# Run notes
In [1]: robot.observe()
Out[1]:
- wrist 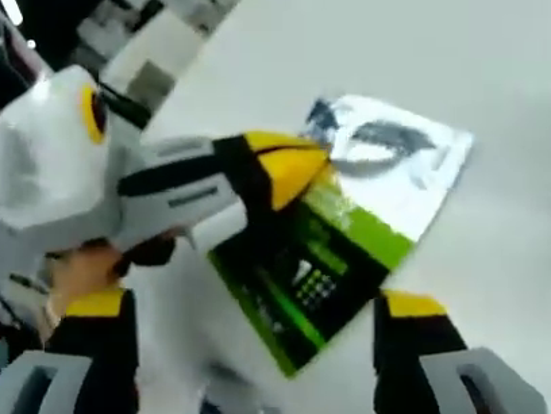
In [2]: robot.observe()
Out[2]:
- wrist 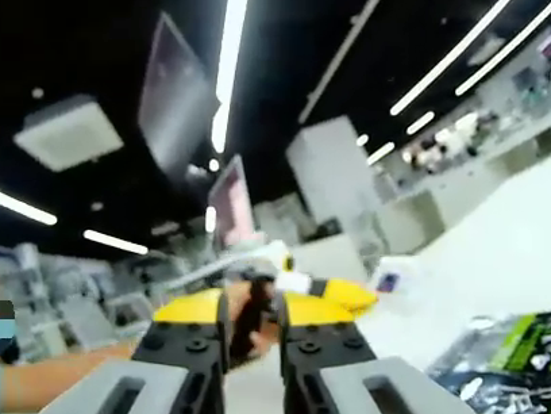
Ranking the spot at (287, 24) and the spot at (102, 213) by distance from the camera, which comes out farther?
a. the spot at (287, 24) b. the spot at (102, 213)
b.
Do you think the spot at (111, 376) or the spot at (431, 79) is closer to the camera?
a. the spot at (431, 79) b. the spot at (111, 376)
b.
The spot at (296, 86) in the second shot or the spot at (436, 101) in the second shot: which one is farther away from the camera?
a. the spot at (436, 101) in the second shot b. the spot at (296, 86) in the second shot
a.
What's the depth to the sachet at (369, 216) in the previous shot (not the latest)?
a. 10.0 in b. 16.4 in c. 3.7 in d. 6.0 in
d.
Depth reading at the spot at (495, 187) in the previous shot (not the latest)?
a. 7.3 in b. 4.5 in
b.
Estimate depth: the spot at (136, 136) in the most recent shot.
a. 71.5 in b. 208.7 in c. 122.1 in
c.
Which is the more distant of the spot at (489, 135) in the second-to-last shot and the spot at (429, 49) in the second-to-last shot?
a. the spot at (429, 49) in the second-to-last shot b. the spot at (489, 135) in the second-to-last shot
a.
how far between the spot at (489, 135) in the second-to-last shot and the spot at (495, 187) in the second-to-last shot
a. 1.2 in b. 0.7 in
a.
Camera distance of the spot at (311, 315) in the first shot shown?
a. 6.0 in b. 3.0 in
a.
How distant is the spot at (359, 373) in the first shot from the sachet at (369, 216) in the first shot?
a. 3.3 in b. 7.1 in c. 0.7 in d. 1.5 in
a.
